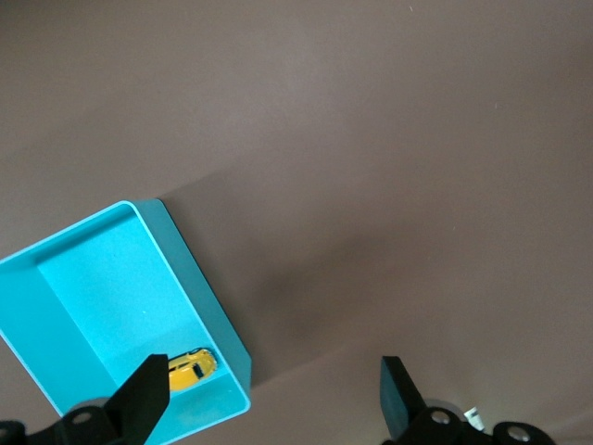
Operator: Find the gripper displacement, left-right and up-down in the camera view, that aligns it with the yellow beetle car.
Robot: 145 mm to the left, then 171 mm down
